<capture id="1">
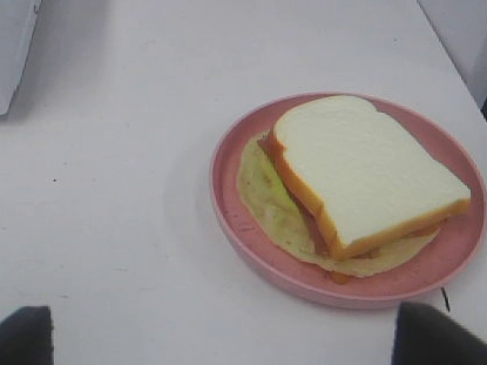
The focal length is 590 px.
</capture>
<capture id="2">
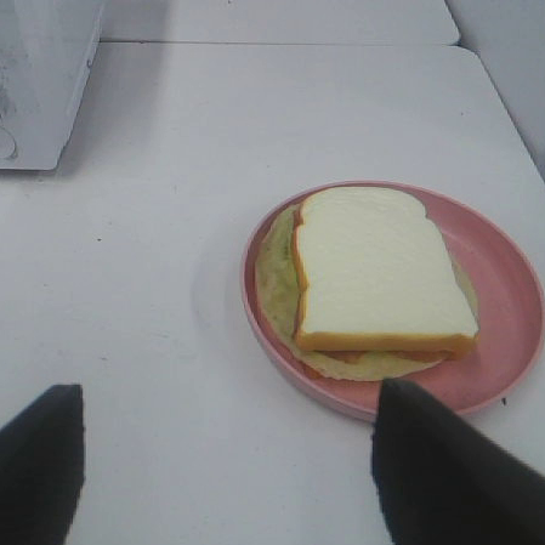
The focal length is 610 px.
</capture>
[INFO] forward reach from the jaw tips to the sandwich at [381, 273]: 27.0 centimeters
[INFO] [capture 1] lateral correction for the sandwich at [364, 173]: Right
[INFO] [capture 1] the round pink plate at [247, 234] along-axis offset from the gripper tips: 30.3 centimeters
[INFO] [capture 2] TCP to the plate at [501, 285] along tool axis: 30.7 centimeters
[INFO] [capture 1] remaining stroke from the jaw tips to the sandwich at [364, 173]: 29.0 centimeters
